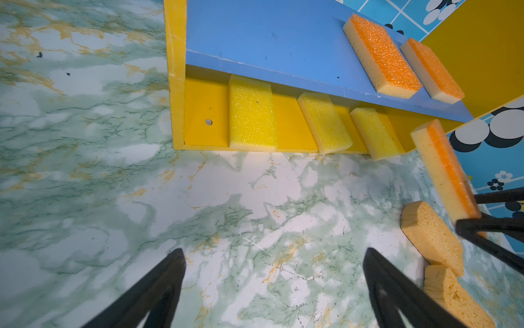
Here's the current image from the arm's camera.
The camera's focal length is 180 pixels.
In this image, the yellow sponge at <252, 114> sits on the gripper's left.
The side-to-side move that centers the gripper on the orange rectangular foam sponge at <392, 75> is 142 mm right.
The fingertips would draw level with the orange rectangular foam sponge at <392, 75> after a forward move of 168 mm.
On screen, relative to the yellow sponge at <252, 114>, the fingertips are lower.
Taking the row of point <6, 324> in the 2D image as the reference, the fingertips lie above it.
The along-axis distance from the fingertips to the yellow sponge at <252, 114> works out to 209 mm.
